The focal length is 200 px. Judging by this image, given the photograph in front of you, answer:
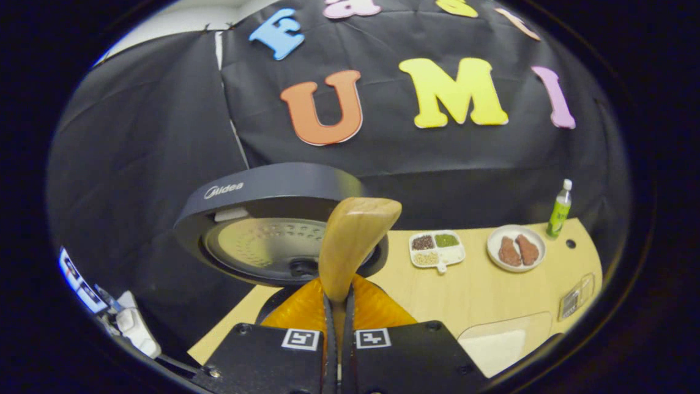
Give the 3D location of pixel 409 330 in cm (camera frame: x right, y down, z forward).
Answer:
(2.7, 6.4, 6.3)

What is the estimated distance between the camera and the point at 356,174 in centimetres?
71.4

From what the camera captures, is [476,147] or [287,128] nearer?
[476,147]

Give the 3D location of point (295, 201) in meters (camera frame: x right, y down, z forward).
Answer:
(-0.031, 0.003, 0.108)

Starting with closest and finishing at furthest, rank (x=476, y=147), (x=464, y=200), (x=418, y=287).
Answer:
(x=418, y=287) → (x=476, y=147) → (x=464, y=200)

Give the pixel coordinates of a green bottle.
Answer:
(558, 209)

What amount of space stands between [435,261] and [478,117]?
1.800 feet

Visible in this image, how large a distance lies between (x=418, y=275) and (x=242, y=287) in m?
0.959

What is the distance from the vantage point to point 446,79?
49.0 centimetres

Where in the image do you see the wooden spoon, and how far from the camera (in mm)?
(353,243), 92 mm

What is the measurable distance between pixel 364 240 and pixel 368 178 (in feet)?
2.067

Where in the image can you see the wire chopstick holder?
[575,295]

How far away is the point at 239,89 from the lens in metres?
0.544

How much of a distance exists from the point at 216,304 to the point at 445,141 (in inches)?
58.78

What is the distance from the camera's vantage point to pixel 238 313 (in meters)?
0.355

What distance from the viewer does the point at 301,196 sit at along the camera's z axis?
0.106 metres

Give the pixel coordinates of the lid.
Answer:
(267, 219)

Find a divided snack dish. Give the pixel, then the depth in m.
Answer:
[437, 248], 0.527 m

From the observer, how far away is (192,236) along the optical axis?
12.4 centimetres

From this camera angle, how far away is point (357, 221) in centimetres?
8.8

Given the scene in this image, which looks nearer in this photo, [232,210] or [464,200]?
[232,210]

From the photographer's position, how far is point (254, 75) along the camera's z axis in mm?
527
